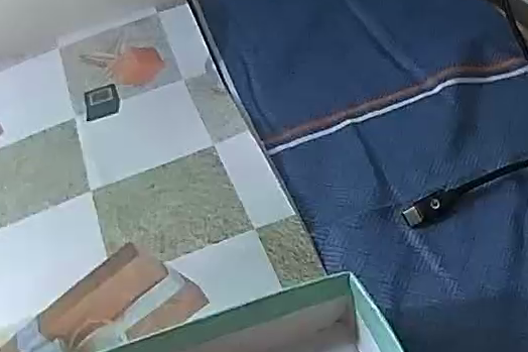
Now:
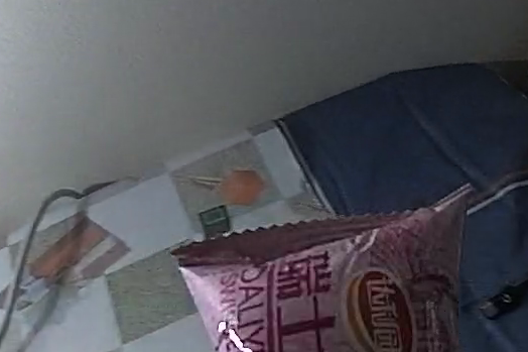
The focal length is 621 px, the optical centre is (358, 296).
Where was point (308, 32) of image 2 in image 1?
out of view
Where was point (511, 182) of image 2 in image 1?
[452, 76]
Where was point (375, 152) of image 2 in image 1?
[296, 36]
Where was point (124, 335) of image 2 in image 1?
out of view
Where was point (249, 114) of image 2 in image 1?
out of view
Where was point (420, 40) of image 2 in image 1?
out of view
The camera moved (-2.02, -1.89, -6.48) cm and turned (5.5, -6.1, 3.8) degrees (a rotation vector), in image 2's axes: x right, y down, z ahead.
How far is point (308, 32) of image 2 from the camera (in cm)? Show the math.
In image 1: out of view, so can't triangulate
Depth by eye ≈ 42.9 cm
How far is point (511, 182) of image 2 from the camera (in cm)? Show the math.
In image 1: (452, 76)
Lens distortion: too large to triangulate
Depth by eye ≈ 39.8 cm
